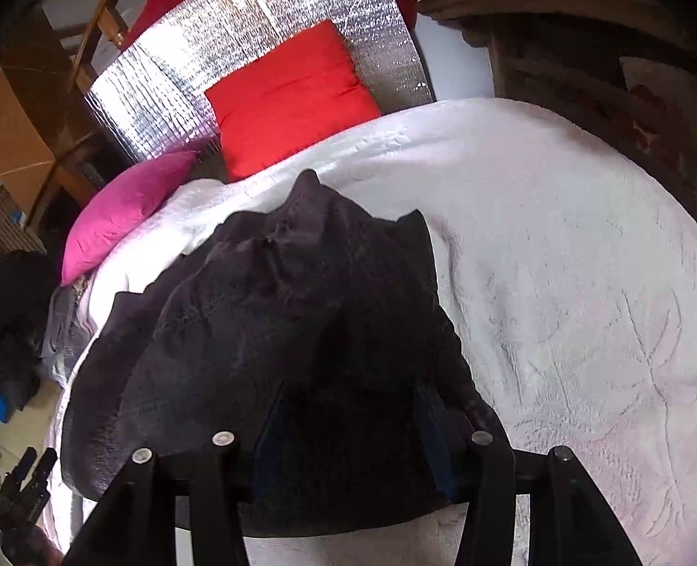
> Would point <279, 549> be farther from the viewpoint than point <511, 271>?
No
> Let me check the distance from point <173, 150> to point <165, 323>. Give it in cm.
91.6
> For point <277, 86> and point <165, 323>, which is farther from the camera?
point <277, 86>
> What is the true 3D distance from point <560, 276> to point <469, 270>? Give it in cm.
7.0
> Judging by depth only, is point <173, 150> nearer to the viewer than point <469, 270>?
No
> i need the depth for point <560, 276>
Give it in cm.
16.5
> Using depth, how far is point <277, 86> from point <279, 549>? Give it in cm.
83.1
